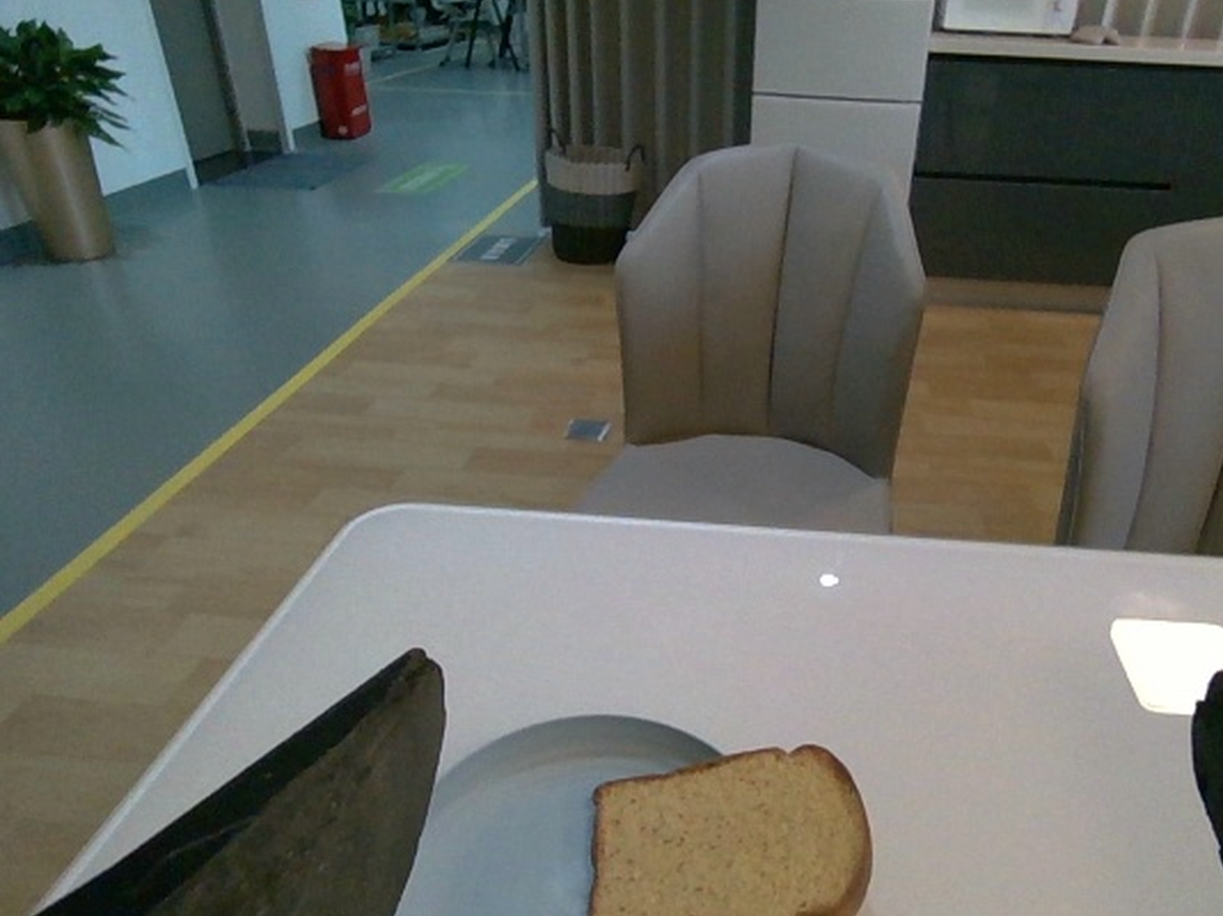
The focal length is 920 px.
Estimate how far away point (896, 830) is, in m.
0.528
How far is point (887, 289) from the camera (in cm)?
129.9
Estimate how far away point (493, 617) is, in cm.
69.8
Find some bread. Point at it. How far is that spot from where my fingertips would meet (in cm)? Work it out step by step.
Where the fingertips would meet: pixel (811, 689), depth ≈ 10.2 cm
Bread: pixel (729, 862), depth ≈ 45.9 cm
Ahead = object depth − fingertip depth = 45.9 − 10.2 = 35.7 cm
Right of the fingertips ≈ -1.0 cm
Down from the fingertips ≈ 16.3 cm
Distance = √(ahead² + right² + down²) = √(35.7² + (-1.0)² + 16.3²) = 39.3 cm
